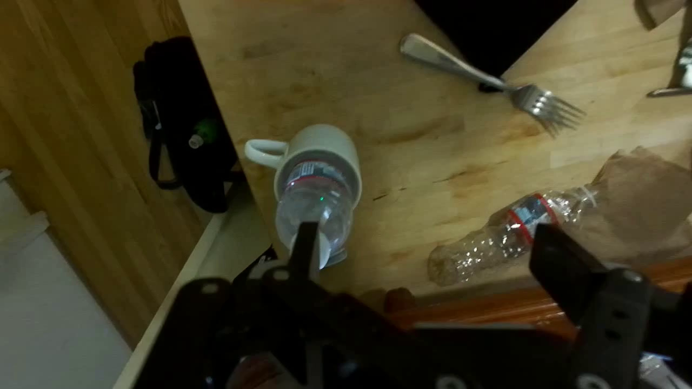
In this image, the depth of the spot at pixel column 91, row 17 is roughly 46.3in.
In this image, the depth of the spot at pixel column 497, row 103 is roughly 17.1in.
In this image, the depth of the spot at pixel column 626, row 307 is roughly 3.7in.
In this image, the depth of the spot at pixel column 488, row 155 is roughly 18.2in.
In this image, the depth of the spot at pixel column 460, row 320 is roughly 15.4in.
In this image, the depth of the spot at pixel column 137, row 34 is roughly 47.2in.
